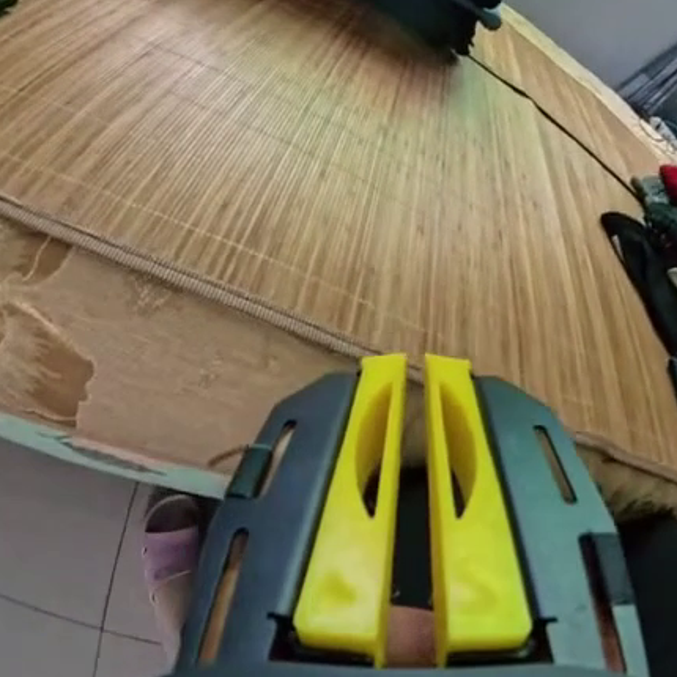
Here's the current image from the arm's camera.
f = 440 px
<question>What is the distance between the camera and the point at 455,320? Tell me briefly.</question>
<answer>Maybe 0.466 m.</answer>
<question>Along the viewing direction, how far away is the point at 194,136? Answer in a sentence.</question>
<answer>The depth is 0.431 m.</answer>
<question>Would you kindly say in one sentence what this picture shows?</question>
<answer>It shows a gripper with yellow fingers held in front of a large surface covered by a bamboo mat, with a sandalled foot on the tiled floor below.</answer>
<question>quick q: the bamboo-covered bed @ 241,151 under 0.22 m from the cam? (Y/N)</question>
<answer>N</answer>
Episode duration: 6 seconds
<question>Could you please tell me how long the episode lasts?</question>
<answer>The episode lasts 6 seconds.</answer>
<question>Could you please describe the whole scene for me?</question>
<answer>A wide surface covered with a slatted bamboo mat fills most of the view, with a worn brown edge along its near side and some dark items around its far edges. A gripper with two yellow fingers and dark side plates reaches in from the bottom. Below on the left, a foot in a pinkish-purple sandal rests on a grey tiled floor.</answer>
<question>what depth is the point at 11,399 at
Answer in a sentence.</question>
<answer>The depth is 0.364 m.</answer>
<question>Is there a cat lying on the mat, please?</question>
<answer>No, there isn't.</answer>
